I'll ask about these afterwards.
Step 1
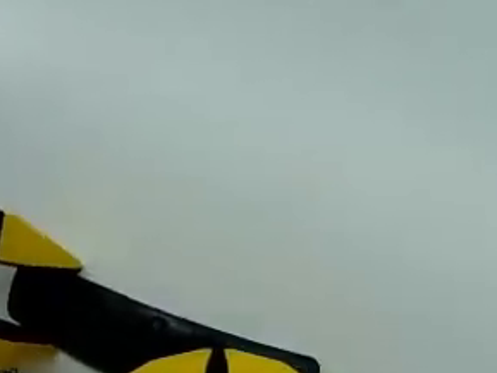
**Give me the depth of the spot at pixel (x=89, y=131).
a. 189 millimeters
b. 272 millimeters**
a

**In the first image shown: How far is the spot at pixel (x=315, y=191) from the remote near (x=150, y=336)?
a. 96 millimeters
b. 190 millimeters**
a

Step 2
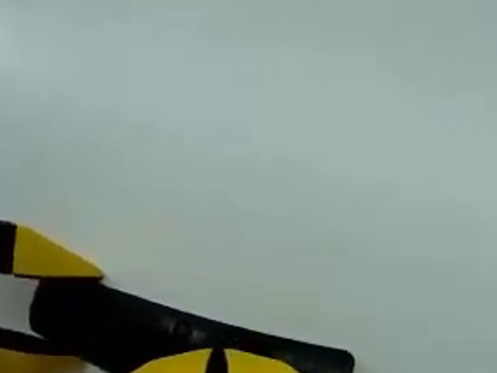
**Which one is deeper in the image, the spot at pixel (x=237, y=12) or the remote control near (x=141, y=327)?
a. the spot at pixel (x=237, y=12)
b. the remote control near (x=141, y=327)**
a

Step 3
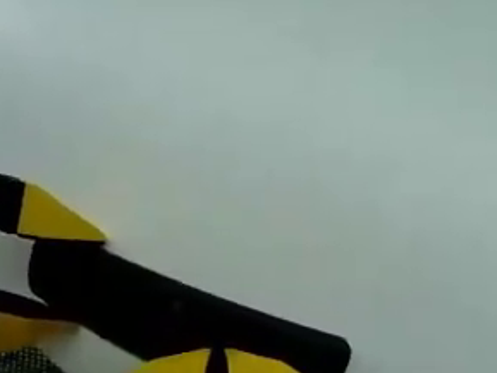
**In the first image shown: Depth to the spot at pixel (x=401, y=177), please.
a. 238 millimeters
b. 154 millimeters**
b

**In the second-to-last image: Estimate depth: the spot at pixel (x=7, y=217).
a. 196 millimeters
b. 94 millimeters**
a

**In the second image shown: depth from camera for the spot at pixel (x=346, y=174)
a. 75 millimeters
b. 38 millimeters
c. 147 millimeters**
c

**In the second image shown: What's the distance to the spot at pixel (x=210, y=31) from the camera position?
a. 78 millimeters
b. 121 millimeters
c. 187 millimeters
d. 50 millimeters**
c

